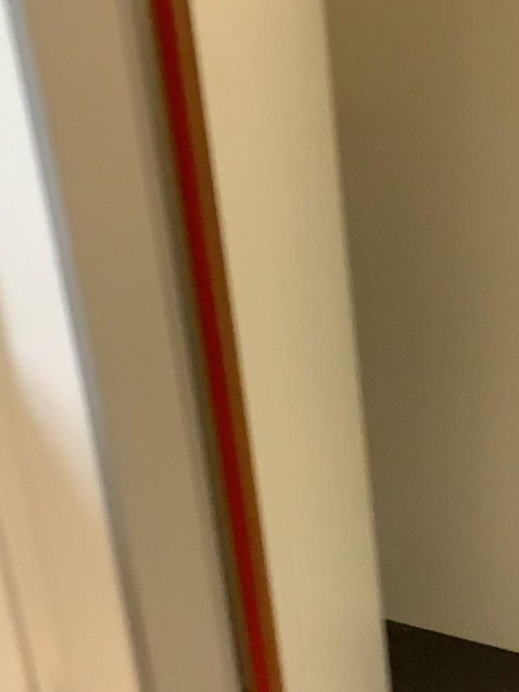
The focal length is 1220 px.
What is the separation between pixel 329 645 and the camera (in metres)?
2.00

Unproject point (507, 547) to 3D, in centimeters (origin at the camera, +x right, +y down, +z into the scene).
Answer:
(46, 37, 225)

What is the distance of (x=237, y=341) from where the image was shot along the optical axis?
1.65 metres

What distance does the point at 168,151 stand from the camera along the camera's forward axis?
1532 millimetres

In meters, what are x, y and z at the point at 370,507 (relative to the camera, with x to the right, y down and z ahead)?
(0.21, 0.31, 2.35)

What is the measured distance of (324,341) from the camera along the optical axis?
1.94 meters

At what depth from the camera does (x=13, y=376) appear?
59.8 inches

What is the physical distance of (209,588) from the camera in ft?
5.63

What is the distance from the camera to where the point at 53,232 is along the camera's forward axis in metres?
1.39

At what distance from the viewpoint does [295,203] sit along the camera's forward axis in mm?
1786

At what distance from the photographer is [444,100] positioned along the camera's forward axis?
200 cm

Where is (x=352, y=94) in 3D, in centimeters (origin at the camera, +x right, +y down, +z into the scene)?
(16, -43, 210)
